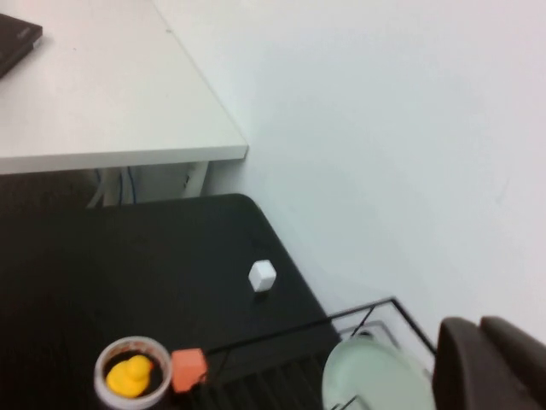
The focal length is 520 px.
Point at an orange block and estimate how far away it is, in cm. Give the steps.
Position in the image: (188, 362)
Endpoints: (172, 370), (206, 370)
Size in the image = 206 - 172 = 34 px
True size ≈ 4.2 cm
Distance from the camera = focal length × true size / size in the image = 520 × 4.2 / 34 = 64.2 cm
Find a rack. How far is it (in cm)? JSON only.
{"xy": [288, 384], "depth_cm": 70.1}
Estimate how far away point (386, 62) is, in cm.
71.3
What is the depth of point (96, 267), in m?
0.749
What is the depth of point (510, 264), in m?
0.601
